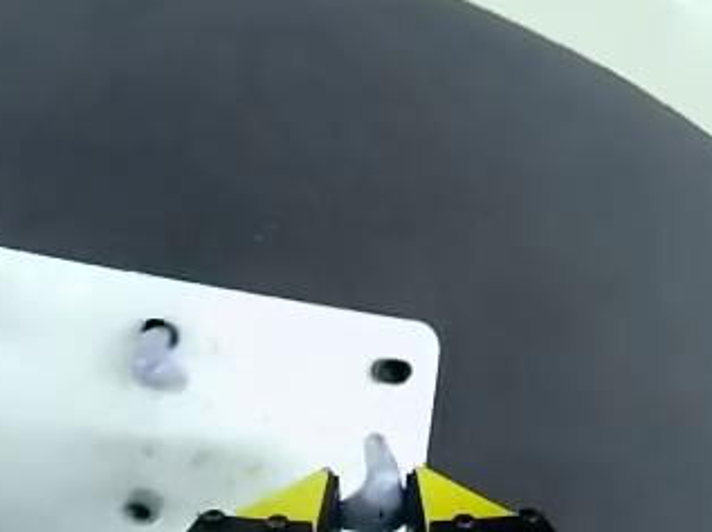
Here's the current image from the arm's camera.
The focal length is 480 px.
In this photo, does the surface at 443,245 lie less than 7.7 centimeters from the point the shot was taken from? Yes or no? no
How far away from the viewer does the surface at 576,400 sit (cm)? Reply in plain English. Maybe 19 centimeters.
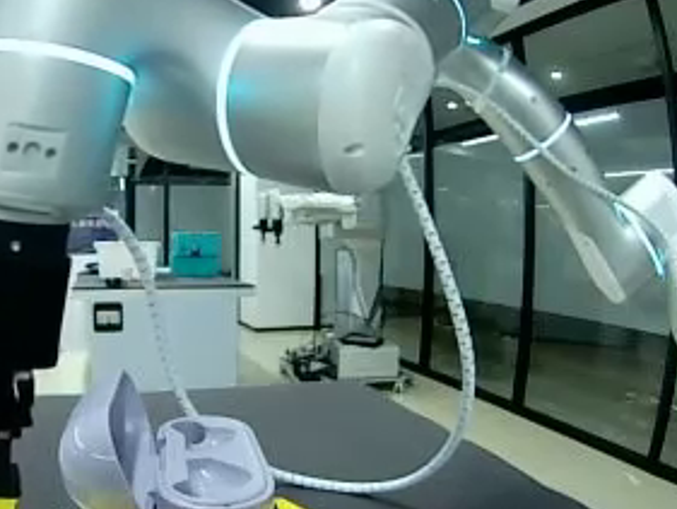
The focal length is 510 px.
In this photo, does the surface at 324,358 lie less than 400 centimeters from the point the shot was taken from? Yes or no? yes
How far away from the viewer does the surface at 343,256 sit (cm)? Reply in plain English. Maybe 347 centimeters.
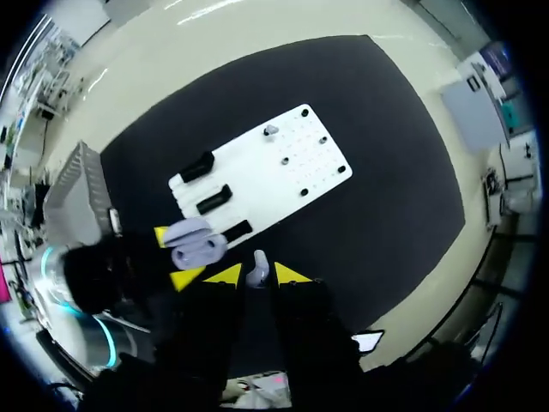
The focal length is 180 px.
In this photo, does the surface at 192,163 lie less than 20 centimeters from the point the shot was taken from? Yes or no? no
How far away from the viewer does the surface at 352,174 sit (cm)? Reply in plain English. Maybe 30 centimeters.
